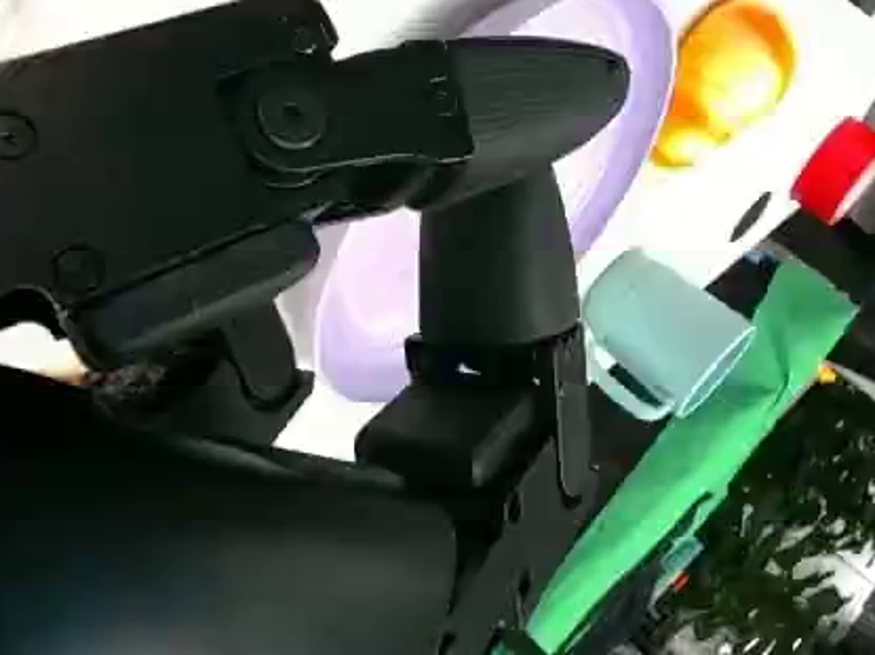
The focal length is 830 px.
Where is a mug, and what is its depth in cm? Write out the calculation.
Pixel: (652, 323)
Endpoints: (612, 397), (691, 285)
Span in pixels = √((691 - 612)² + (397 - 285)²) = 137 px
Real span ≈ 9.0 cm
Distance from the camera = focal length × real span / span in pixels = 830 × 9.0 / 137 = 54.5 cm
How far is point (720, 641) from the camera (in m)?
4.598
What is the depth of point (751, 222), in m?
0.772
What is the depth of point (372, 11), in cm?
23.4
